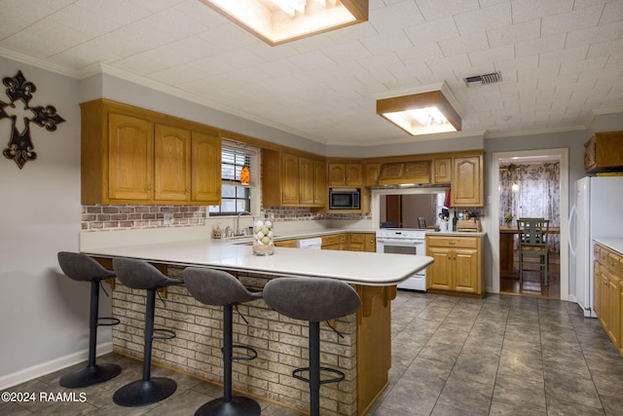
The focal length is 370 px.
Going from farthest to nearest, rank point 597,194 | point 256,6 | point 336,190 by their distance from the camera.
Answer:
1. point 336,190
2. point 597,194
3. point 256,6

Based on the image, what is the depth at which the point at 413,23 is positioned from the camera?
89.6 inches

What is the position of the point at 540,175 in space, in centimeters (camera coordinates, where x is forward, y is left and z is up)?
(929, -581, 81)

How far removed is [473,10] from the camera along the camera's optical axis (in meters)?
2.11

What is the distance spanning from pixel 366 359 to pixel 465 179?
4.05m

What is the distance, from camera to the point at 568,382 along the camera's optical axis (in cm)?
267

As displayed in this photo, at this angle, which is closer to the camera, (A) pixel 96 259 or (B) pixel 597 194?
(A) pixel 96 259

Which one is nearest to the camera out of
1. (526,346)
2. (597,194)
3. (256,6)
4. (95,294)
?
(256,6)

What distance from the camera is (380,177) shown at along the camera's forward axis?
620 cm

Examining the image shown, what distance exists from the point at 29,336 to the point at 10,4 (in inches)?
89.8

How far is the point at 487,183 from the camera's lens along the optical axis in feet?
18.4

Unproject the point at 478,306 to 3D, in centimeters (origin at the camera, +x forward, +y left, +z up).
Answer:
(478, -218, -128)

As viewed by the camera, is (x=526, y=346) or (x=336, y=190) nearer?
(x=526, y=346)

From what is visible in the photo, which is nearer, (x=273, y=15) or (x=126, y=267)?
(x=273, y=15)

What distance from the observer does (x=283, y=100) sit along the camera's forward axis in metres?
3.89

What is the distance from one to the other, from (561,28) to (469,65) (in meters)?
0.68

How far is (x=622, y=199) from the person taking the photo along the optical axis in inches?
157

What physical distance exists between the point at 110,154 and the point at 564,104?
14.9 ft

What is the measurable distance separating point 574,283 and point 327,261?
4.42 meters

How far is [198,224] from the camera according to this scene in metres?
4.12

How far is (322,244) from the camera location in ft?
18.0

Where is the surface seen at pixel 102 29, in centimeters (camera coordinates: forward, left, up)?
(238, 136, 116)

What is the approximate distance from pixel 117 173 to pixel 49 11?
124 centimetres
